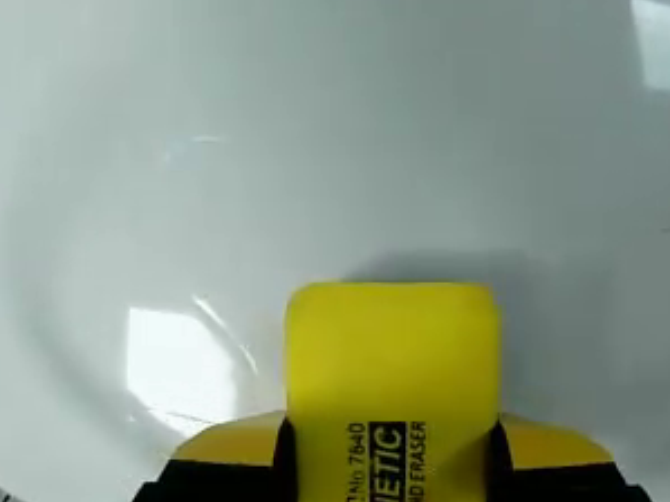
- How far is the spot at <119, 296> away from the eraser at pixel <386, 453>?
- 99 mm.
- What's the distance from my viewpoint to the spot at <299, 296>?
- 103 mm.
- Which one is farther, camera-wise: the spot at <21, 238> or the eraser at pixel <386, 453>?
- The spot at <21, 238>.
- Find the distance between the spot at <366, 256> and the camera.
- 133 mm.
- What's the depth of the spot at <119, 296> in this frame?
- 144 mm.
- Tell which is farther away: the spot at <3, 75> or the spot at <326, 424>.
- The spot at <3, 75>.
